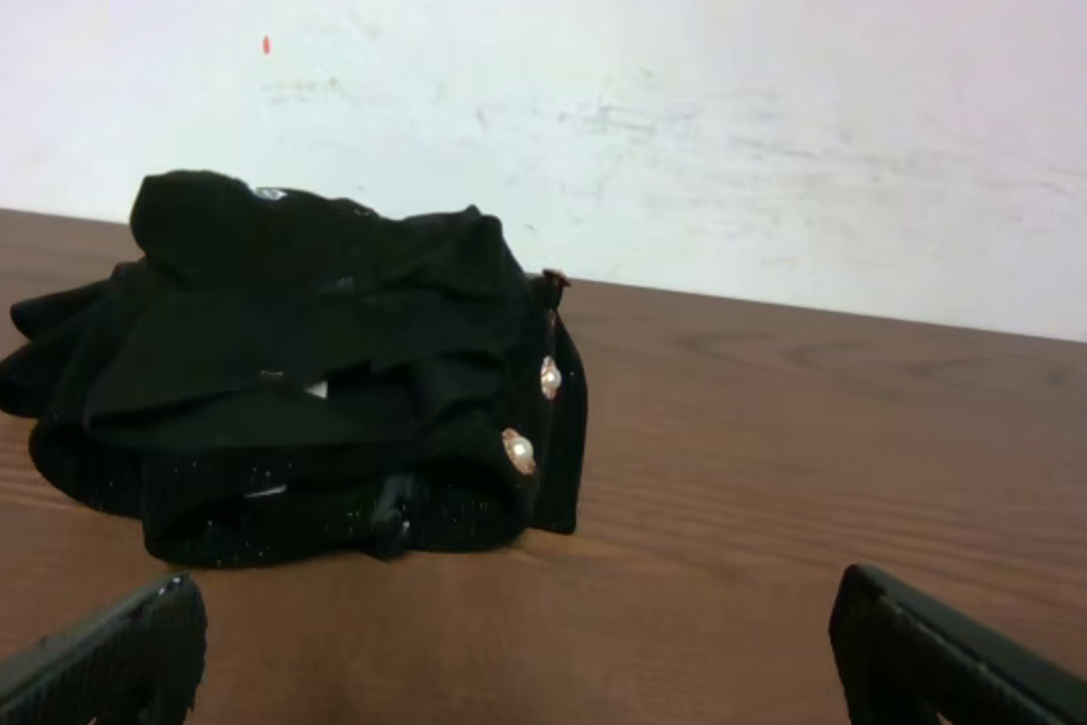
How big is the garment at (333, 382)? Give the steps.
Actual size ≈ 33.1 cm
Edges: (20, 348), (585, 411)
Size in pixels = √((585 − 20)² + (411 − 348)²) = 569 px
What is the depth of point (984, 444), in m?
0.466
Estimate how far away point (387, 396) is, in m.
0.312
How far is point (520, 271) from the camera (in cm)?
42.7
